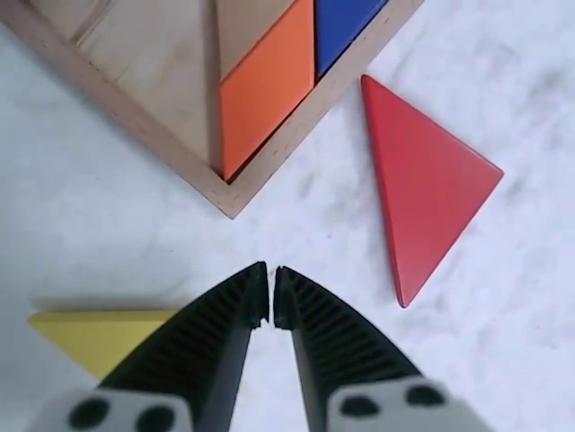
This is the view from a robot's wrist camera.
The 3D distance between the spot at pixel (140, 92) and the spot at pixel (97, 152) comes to 3 cm.
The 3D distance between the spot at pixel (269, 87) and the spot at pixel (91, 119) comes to 7 cm.
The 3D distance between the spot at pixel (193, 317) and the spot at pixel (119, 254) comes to 8 cm.
